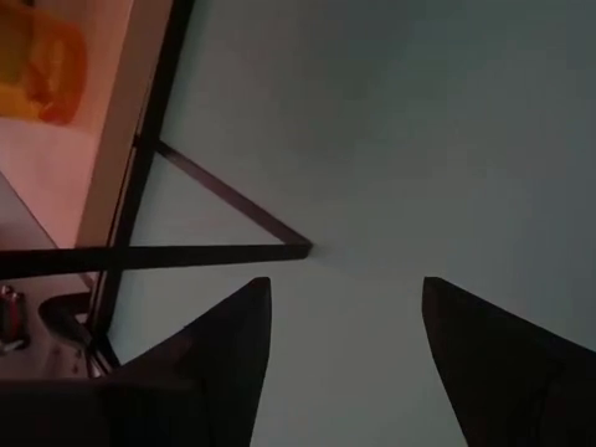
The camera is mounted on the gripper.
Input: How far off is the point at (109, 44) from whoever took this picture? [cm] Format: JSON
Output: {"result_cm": 13.6}
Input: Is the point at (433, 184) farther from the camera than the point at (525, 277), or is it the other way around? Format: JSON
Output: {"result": "point at (433, 184)"}
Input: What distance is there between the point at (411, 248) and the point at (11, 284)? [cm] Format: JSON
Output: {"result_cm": 374.2}
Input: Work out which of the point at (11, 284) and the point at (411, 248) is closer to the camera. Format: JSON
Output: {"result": "point at (411, 248)"}
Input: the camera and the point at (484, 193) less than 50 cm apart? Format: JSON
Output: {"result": true}
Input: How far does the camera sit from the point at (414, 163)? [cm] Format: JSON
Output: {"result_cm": 22.0}
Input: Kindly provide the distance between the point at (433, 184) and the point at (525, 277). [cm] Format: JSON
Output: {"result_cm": 6.5}
